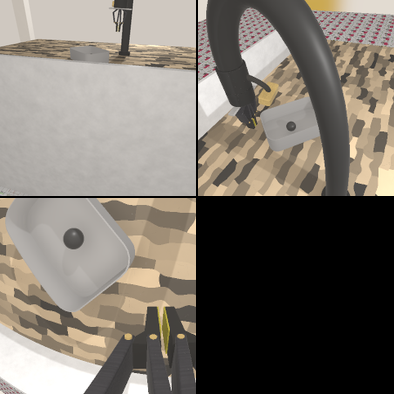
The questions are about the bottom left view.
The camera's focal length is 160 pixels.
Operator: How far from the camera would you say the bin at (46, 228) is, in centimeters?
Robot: 34.5
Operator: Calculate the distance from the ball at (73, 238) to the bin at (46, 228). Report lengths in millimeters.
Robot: 105
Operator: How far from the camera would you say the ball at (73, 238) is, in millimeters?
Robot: 288
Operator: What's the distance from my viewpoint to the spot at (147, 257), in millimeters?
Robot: 298
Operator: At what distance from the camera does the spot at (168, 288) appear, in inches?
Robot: 12.2
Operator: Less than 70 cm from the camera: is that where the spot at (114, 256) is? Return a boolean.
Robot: True
